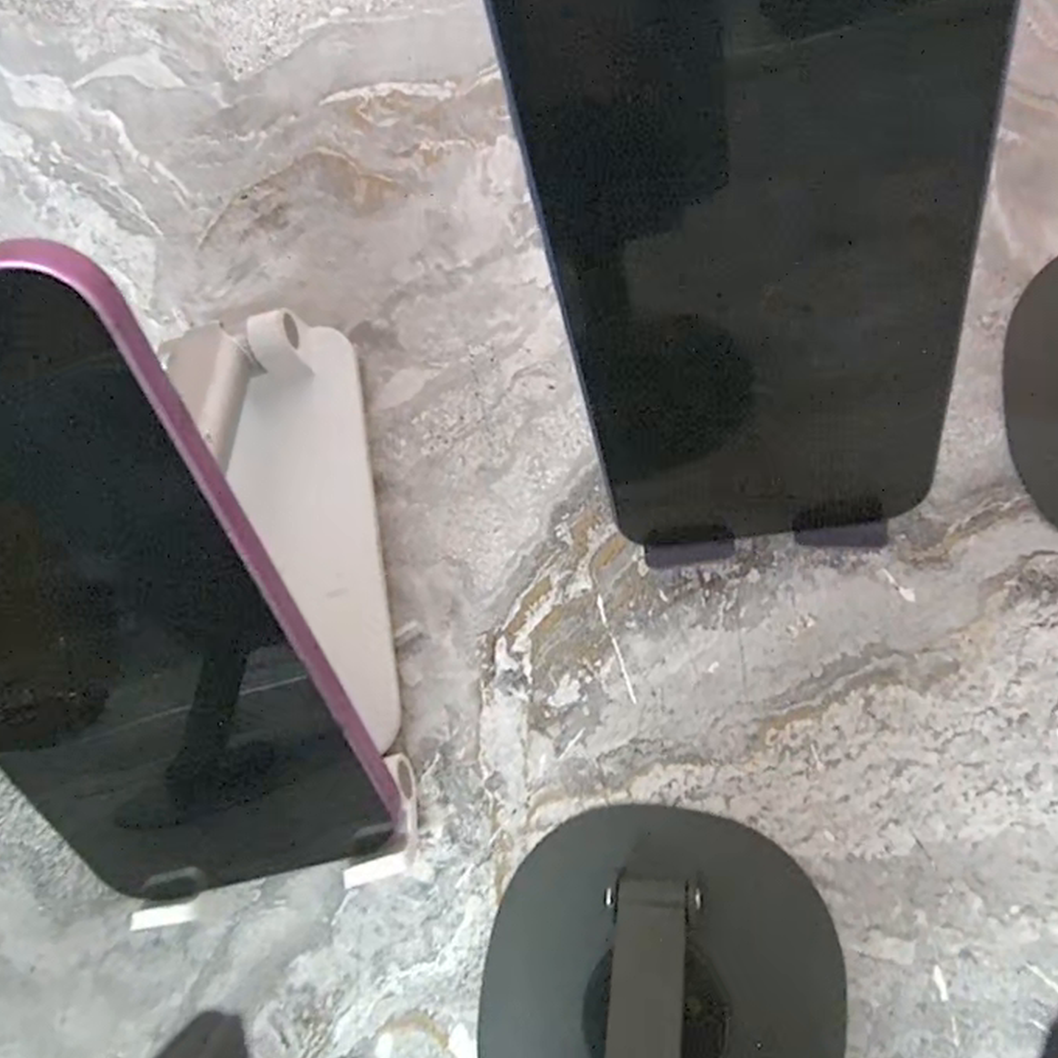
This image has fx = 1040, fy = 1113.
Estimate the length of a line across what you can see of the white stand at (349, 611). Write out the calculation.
Actual size ≈ 12.1 cm
Edges: (247, 322), (416, 799)
Size in the image = √((416 − 247)² + (799 − 322)²) = 506 px
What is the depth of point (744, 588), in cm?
26.0
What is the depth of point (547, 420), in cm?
27.9
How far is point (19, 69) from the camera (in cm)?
33.8
